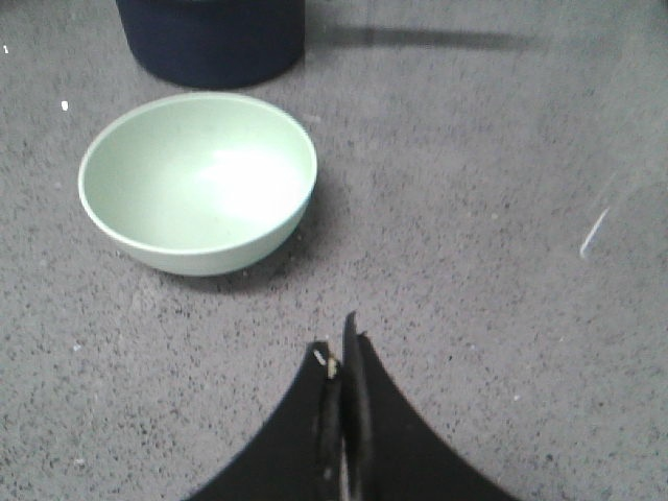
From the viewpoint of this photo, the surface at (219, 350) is 27.9 cm away.
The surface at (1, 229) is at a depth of 32.8 cm.
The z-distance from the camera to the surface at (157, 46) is 41.6 cm.
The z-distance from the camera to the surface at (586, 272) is 31.7 cm.
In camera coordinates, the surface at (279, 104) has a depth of 41.5 cm.
